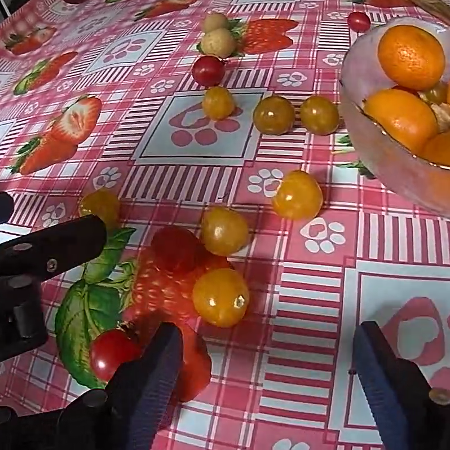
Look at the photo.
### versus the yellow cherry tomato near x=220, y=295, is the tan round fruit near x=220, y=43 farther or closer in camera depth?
Farther

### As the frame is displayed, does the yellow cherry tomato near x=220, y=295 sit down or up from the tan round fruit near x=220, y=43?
Down

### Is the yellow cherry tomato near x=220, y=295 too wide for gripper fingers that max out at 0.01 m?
Yep

